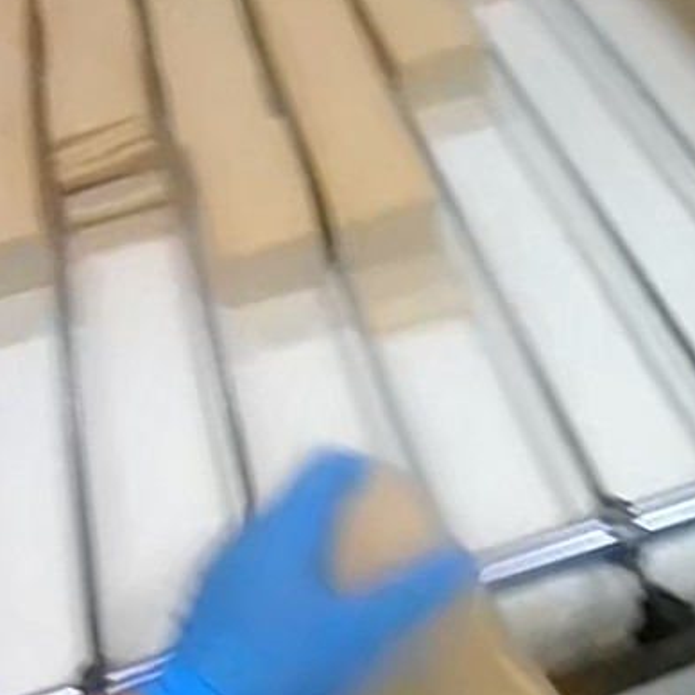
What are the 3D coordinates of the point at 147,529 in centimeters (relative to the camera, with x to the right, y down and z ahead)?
(-12.4, 11.2, 63.9)

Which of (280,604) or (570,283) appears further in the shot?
(570,283)

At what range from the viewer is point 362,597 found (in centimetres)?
43.1

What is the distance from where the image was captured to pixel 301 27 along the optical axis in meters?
0.848

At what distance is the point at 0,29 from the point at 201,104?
0.733 feet

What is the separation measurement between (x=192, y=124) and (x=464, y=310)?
0.256m

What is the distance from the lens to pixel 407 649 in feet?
1.386

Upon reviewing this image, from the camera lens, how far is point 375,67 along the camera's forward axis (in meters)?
0.829

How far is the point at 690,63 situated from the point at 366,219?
1.009 feet

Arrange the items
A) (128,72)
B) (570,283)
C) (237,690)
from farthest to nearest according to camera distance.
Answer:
1. (128,72)
2. (570,283)
3. (237,690)

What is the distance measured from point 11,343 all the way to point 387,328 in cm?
26.3

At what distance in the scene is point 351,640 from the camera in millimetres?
426

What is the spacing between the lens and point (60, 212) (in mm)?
758

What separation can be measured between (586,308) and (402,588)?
0.344 metres

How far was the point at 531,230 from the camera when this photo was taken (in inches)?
29.76

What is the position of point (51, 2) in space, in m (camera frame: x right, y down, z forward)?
(-0.266, -0.310, 0.898)

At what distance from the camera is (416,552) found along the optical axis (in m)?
0.441

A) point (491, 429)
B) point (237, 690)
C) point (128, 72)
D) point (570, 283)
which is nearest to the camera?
point (237, 690)

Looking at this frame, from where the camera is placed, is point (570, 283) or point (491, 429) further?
point (570, 283)

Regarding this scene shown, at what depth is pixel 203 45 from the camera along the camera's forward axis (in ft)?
2.697

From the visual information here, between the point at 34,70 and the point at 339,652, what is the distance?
1.982 ft

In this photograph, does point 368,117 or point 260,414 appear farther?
point 368,117

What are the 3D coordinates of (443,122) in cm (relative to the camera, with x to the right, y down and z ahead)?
(7.8, -18.2, 80.6)
